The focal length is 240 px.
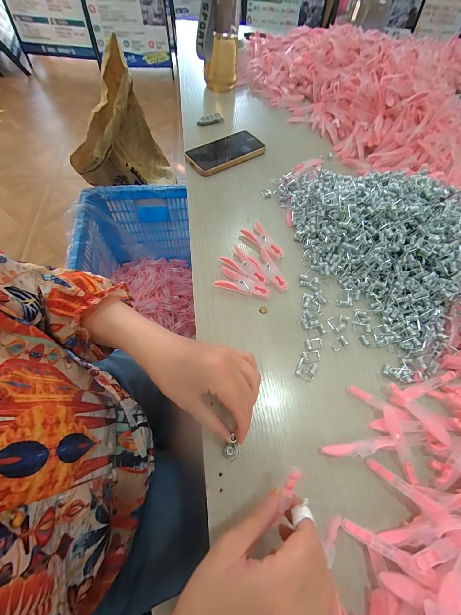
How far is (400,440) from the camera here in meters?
0.257

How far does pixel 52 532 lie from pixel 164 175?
148.0 centimetres

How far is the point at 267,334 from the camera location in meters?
0.324

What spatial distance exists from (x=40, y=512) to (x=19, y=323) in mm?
159

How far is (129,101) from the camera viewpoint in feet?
3.464

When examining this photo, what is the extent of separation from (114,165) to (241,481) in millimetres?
1281

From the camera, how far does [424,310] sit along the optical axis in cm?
32.2

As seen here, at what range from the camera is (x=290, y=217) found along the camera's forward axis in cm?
41.6

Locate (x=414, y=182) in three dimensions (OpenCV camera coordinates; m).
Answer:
(0.279, -0.187, 0.364)

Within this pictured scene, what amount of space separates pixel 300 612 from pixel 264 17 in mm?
2779

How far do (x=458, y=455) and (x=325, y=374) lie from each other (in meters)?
0.151

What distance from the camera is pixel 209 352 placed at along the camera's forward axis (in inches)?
8.97

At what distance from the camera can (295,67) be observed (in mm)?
633

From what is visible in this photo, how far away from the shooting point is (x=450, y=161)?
1.551 feet

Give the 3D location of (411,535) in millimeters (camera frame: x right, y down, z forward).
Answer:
(169, 213, 215)

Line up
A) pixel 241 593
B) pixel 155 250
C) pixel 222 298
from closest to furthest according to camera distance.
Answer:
1. pixel 241 593
2. pixel 222 298
3. pixel 155 250

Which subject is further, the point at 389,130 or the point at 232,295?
the point at 389,130

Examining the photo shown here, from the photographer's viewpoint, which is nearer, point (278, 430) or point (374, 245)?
point (278, 430)

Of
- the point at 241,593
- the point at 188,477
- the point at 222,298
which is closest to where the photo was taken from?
the point at 241,593

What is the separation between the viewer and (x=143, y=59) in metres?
2.043

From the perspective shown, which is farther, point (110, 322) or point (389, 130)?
point (389, 130)

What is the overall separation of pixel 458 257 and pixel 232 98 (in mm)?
624

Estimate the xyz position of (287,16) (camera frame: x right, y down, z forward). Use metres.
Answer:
(0.413, -2.086, 1.792)
